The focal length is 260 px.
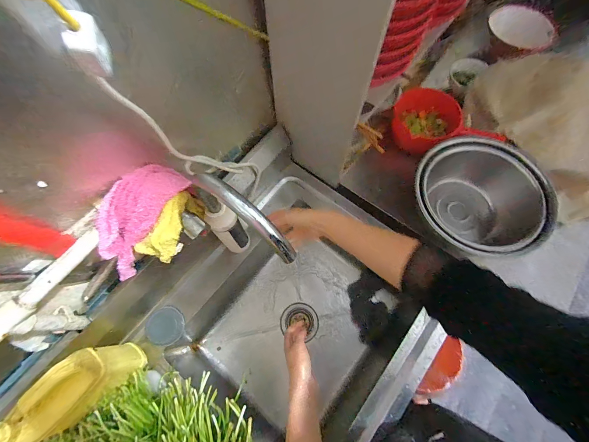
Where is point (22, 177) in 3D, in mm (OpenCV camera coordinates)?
(-301, -48, 293)

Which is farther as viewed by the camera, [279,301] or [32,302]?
[279,301]

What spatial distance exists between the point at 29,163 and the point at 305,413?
0.491m

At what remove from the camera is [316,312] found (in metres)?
0.769

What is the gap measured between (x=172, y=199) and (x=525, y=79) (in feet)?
2.681

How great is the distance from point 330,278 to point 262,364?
0.304m

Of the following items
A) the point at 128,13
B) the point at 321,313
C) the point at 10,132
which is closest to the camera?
the point at 10,132

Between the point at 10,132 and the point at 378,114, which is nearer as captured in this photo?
the point at 10,132

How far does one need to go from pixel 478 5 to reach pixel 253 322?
1063 mm

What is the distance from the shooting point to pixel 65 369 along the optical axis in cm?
37.5

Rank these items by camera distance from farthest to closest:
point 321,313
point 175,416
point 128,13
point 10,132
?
point 321,313 → point 175,416 → point 128,13 → point 10,132

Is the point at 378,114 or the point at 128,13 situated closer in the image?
the point at 128,13

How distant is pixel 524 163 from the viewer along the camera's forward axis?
0.568m

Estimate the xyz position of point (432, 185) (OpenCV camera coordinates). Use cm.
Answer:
(34.2, -8.7, 65.4)

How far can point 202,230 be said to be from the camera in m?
0.392

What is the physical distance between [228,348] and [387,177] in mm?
630

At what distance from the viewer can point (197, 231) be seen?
38.6 centimetres

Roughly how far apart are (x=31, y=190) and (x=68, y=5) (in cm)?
21.4

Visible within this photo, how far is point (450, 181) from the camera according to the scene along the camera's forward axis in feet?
2.136

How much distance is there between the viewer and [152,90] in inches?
18.61

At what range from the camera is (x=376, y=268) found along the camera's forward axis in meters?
0.421

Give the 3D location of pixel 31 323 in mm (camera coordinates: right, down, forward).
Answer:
(-363, 141, 366)

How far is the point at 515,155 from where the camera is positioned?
0.576 metres
